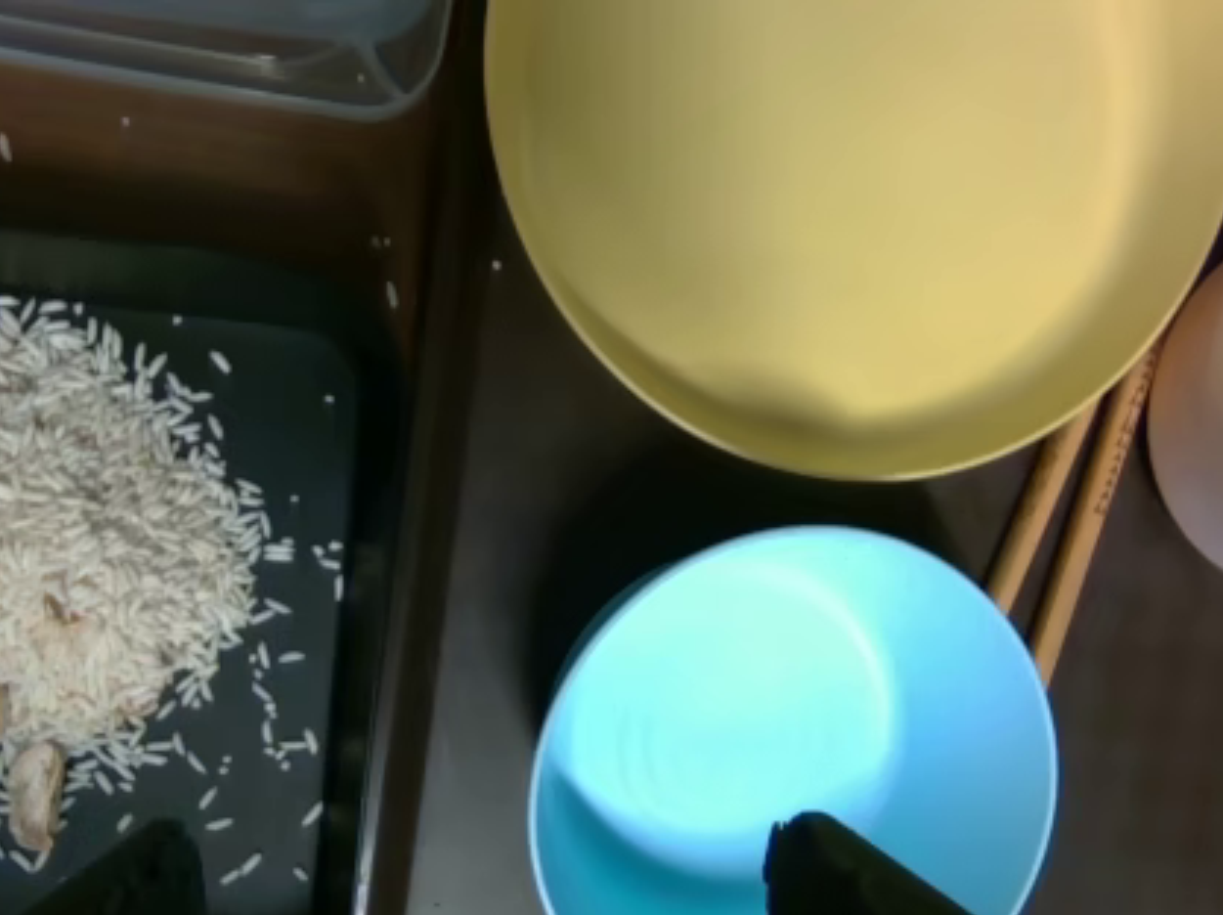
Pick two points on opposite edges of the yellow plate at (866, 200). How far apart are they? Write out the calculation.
Physical span ≈ 16.9 cm
Edges: (523, 239), (1212, 239)
Span in the image = 1212 - 523 = 689 px
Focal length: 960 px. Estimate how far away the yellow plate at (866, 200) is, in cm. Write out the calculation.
Distance from the camera = focal length × physical span / span in the image = 960 × 16.9 / 689 = 23.5 cm
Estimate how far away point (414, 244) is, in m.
0.230
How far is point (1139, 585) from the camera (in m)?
0.259
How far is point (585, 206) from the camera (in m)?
0.229
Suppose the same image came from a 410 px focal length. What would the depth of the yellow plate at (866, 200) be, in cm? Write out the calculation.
Distance from the camera = focal length × physical span / span in the image = 410 × 16.9 / 689 = 10.1 cm
